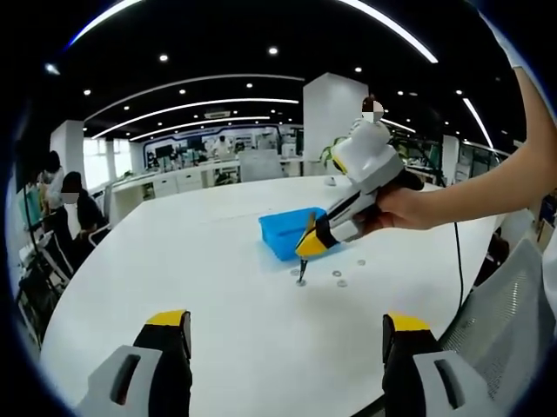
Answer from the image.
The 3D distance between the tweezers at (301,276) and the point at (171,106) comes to 506.0 cm.
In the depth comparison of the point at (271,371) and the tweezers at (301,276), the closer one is the point at (271,371).
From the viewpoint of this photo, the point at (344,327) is 20.6 cm away.
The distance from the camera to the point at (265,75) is 265.4 cm.
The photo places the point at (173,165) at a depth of 433.3 cm.
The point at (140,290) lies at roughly 24.8 cm from the camera.
